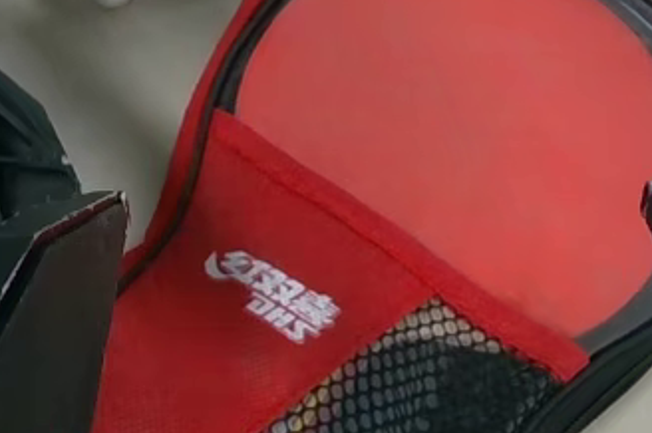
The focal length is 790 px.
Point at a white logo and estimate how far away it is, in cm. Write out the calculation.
Position in the image: (289, 306)
Opposite edges: (206, 260), (324, 327)
Span in pixels = √((324 - 206)² + (327 - 260)²) = 136 px
Real span ≈ 3.7 cm
Distance from the camera = focal length · real span / span in pixels = 790 · 3.7 / 136 = 21.5 cm
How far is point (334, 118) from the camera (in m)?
0.256
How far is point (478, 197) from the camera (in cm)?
25.0
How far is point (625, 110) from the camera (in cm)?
27.9
